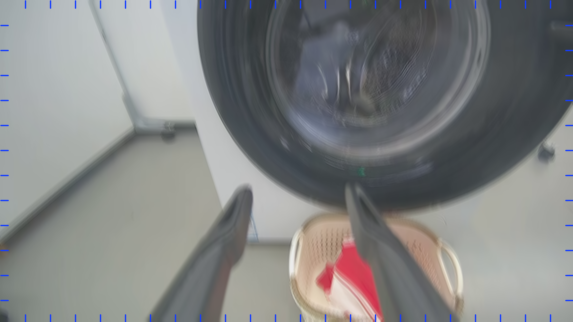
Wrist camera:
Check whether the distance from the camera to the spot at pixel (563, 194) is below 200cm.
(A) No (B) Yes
B
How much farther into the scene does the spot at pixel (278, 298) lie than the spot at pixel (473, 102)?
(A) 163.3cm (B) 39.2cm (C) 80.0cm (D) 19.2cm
D
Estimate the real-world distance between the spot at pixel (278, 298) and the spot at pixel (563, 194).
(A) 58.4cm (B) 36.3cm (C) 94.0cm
C
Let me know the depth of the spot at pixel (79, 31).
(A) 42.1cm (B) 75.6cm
B
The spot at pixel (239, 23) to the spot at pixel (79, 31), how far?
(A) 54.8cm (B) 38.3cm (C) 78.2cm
C
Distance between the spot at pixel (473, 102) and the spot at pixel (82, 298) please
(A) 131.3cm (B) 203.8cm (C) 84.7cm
C
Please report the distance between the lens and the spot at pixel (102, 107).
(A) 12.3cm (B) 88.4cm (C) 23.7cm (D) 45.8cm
B
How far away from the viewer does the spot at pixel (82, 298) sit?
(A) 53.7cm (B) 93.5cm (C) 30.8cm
A
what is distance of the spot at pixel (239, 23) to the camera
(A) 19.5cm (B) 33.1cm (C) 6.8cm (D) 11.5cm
B
